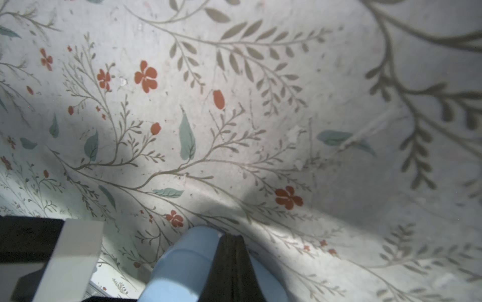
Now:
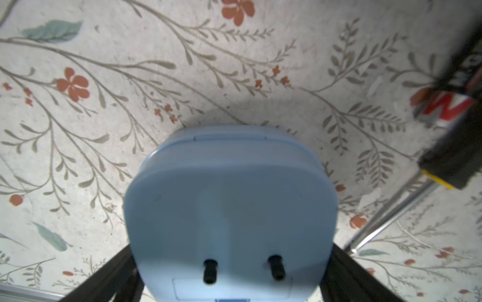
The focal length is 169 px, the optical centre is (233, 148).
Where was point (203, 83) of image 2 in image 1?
[259, 238]
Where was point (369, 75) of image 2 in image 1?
[433, 269]
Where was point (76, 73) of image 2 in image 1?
[176, 215]
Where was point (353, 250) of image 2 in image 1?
out of view
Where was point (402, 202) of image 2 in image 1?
out of view
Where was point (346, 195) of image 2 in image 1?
out of view
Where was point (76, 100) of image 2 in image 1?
[174, 227]
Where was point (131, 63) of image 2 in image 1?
[210, 216]
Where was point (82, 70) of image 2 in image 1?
[180, 214]
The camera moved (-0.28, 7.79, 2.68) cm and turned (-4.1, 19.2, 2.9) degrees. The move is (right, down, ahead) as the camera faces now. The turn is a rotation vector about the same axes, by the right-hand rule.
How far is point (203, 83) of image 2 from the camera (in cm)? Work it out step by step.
Same point in image 1: (259, 238)
Lens distortion: small, but non-square pixels can throw off triangulation
Estimated depth ~ 8.8 cm
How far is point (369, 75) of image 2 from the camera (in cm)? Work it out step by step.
Same point in image 1: (433, 269)
Lens distortion: small, but non-square pixels can throw off triangulation
Estimated depth ~ 8.6 cm
